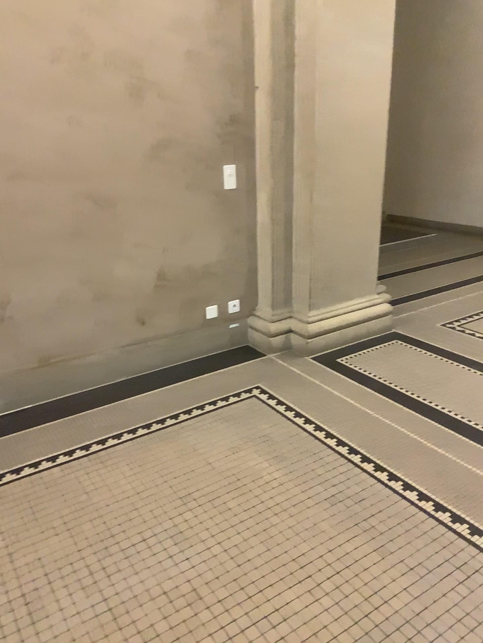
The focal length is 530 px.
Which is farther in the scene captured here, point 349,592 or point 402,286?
point 402,286

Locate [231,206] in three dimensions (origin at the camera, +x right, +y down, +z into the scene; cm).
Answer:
(-6, -70, 345)

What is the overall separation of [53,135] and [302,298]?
1788 millimetres

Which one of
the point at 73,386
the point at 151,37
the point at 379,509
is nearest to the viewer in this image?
the point at 379,509

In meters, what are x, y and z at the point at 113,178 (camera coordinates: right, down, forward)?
(-0.71, -0.76, 2.97)

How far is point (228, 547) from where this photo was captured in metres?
1.96

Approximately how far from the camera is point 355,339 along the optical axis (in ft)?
12.3

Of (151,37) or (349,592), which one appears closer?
(349,592)

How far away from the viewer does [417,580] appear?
5.90 ft

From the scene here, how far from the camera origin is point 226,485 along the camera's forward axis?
2301 millimetres

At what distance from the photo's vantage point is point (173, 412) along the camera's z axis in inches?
114

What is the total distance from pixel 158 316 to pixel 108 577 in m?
1.77

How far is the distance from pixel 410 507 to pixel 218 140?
2307 millimetres

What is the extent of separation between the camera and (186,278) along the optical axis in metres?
3.41

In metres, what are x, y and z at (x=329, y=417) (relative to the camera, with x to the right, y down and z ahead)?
(0.47, 0.54, 2.82)

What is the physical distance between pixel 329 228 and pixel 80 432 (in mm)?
1985

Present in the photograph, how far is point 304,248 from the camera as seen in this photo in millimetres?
3426

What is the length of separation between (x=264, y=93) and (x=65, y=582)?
2.78 metres

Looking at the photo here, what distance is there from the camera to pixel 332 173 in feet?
11.1

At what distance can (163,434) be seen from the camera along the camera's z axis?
2.70 meters

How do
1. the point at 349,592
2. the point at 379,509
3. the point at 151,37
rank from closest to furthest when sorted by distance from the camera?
1. the point at 349,592
2. the point at 379,509
3. the point at 151,37

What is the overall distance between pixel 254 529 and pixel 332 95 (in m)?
2.50

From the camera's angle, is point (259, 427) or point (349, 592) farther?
point (259, 427)
